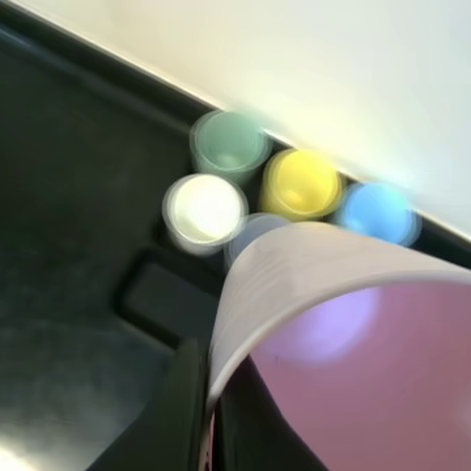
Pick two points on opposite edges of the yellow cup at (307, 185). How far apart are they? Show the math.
Physical size ~ 8.5 cm
Endpoints: (263, 185), (340, 185)
Size in the image = 340 - 263 = 77 px
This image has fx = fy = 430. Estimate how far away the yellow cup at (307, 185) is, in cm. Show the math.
Depth = focal length * physical size / size in the image = 430 * 8.5 / 77 = 47.5 cm
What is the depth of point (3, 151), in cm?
52.8
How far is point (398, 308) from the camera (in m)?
0.14
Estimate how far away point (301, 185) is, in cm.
45.4
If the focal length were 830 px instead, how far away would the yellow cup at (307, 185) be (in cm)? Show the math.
Depth = focal length * physical size / size in the image = 830 * 8.5 / 77 = 91.6 cm
